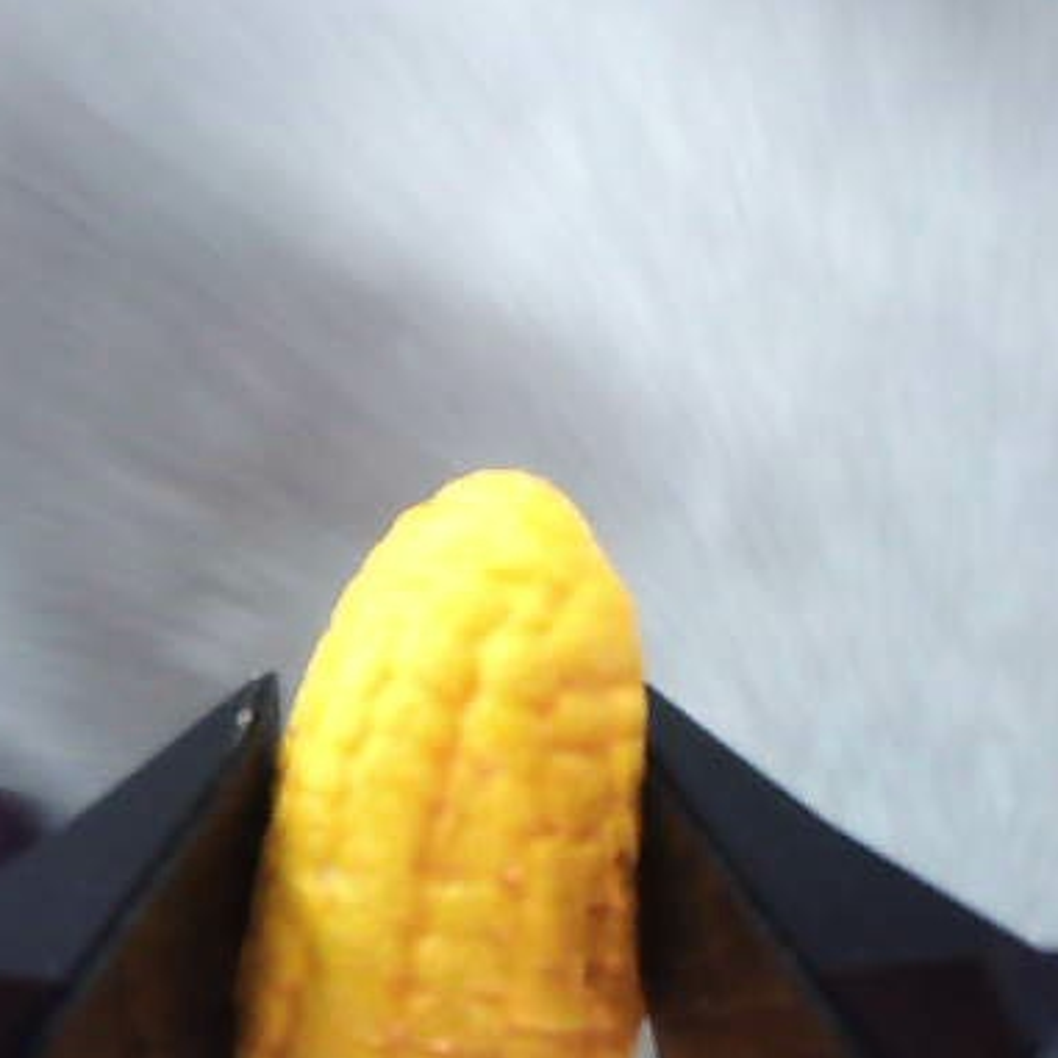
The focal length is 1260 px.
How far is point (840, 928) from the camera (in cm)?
8.2
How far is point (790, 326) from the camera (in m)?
0.223
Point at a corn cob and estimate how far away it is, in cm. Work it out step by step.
Location: (462, 795)
Edge pixels: (276, 795), (640, 799)
Apparent size = sqrt((640 - 276)**2 + (799 - 795)**2) = 364 px
Real size ~ 3.0 cm
Depth = focal length * real size / apparent size = 1260 * 3.0 / 364 = 10.4 cm
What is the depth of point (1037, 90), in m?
0.216
